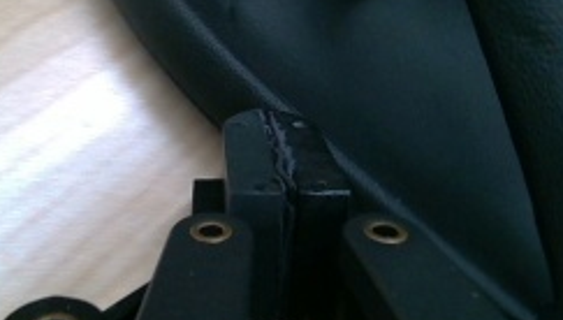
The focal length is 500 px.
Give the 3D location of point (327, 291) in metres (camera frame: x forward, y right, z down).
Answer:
(0.085, 0.007, 0.022)

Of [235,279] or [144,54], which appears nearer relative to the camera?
[235,279]

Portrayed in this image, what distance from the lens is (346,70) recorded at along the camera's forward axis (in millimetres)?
125

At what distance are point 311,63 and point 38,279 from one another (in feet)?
0.253

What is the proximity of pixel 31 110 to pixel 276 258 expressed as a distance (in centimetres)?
6.7

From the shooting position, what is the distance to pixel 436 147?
5.06 inches

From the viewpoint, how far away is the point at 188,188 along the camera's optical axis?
0.117 meters

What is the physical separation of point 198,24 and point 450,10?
0.088 m

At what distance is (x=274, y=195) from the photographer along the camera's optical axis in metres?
0.078

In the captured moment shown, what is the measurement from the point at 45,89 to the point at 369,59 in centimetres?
8.0

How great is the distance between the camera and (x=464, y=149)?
0.132 metres

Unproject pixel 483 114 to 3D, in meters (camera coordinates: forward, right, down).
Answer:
(0.141, 0.053, -0.012)

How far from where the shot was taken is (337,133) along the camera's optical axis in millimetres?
116

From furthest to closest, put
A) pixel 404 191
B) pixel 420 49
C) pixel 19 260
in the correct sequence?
1. pixel 420 49
2. pixel 404 191
3. pixel 19 260

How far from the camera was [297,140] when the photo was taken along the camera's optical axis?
92mm

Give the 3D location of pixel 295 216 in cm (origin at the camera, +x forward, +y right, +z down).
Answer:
(8.1, 0.2, 0.9)

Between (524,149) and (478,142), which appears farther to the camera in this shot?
(478,142)

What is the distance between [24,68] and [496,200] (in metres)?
0.116

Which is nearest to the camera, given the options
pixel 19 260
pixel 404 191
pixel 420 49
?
pixel 19 260

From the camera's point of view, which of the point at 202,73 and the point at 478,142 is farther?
the point at 478,142

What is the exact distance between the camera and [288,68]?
0.115m

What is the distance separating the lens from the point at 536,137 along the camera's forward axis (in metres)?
0.097
